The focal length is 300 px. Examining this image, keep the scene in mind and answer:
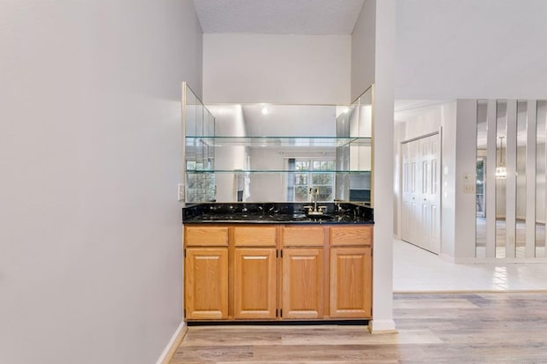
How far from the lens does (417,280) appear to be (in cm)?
368

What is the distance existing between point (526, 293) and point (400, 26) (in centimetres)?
322

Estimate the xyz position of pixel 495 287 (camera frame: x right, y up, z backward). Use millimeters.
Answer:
(2576, -1226, -3422)

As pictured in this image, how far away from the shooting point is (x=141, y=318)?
1659 millimetres

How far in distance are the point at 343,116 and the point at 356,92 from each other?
27 centimetres

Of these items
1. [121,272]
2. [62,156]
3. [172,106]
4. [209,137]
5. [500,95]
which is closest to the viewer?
[62,156]

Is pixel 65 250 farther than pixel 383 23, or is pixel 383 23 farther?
pixel 383 23

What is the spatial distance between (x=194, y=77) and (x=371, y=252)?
88.7 inches

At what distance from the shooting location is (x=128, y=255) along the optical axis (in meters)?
1.50

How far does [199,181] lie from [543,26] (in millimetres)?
3952

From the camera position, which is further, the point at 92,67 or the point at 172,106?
the point at 172,106

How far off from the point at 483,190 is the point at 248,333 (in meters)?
4.18

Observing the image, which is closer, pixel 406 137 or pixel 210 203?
pixel 210 203

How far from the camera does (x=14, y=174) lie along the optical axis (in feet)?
2.79

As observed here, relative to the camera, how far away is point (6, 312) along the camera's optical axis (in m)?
0.83

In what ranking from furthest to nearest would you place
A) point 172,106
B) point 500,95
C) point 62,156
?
1. point 500,95
2. point 172,106
3. point 62,156

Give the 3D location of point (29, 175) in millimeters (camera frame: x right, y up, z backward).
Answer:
(-735, 18, -899)

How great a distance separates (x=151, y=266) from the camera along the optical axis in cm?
180

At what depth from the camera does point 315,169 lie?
3.10 meters

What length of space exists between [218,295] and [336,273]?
0.98m

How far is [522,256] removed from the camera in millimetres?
4563

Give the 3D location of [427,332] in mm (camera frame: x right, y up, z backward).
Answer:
(1257, -1228, -2405)

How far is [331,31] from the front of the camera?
10.2ft
